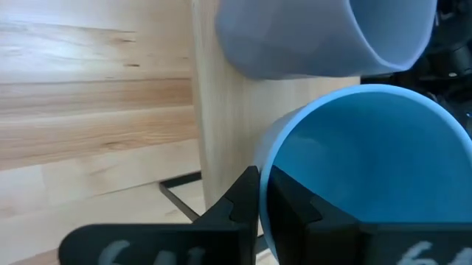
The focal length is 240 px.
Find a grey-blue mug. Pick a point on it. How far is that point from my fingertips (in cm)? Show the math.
Where the fingertips would meet: at (260, 176), depth ≈ 11.0 cm
Grey-blue mug: at (317, 37), depth ≈ 9.9 cm
Ahead = object depth - fingertip depth = 9.9 - 11.0 = -1.1 cm
Right of the fingertips ≈ 2.3 cm
Down from the fingertips ≈ -6.0 cm
Distance = √(ahead² + right² + down²) = √((-1.1)² + 2.3² + (-6.0)²) = 6.5 cm
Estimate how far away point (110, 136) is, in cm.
25.9
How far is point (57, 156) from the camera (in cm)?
23.4
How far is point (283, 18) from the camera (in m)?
0.108
